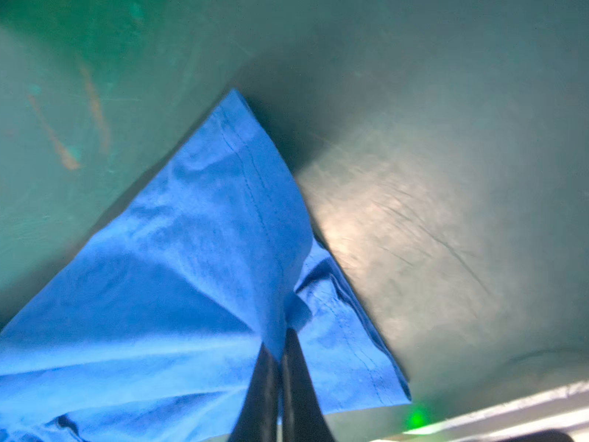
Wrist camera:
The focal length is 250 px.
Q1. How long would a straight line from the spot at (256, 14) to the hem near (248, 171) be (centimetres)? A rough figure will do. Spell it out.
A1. eight centimetres

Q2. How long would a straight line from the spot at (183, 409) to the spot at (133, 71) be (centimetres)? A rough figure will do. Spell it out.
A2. twenty-six centimetres

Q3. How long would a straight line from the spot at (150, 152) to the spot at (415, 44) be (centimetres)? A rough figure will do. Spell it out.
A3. seventeen centimetres

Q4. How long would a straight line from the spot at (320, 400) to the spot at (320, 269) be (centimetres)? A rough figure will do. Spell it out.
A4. eleven centimetres

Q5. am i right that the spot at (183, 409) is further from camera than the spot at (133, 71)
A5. yes

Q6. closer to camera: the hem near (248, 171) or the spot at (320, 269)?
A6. the hem near (248, 171)

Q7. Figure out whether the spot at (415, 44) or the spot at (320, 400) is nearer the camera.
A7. the spot at (415, 44)

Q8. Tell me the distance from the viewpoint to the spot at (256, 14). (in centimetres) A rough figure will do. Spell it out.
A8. thirteen centimetres

